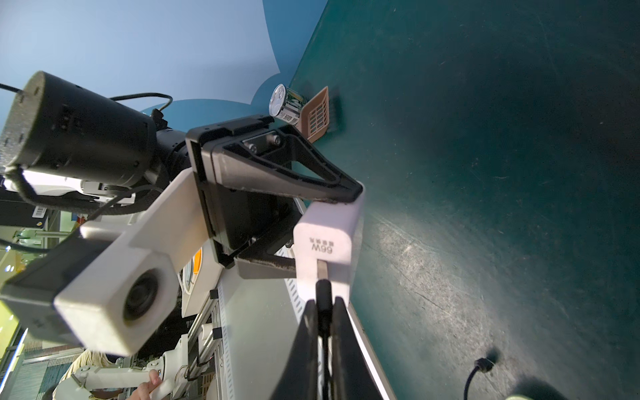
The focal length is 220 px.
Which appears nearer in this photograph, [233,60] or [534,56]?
[534,56]

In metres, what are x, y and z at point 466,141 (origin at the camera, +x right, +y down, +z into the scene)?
(0.173, -0.050, 0.264)

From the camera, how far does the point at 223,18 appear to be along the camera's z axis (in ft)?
1.763

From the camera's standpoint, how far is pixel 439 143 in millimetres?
289

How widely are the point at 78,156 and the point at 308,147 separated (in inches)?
5.90

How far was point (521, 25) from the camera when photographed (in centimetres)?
24.3

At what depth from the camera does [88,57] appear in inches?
19.40

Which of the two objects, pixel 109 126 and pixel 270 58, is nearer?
pixel 109 126

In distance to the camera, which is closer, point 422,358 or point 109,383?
point 422,358

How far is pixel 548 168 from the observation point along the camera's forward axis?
0.680ft

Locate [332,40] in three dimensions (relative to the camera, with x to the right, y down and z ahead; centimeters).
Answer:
(2.9, -32.0, 52.3)

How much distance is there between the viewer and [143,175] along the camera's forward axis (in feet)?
0.621

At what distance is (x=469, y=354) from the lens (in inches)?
8.93

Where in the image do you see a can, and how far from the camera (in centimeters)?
(285,103), 52.1 centimeters

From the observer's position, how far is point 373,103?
388 millimetres

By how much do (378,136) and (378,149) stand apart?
0.021 m

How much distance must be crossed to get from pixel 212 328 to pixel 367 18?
36.06 inches

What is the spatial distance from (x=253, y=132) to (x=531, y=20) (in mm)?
310
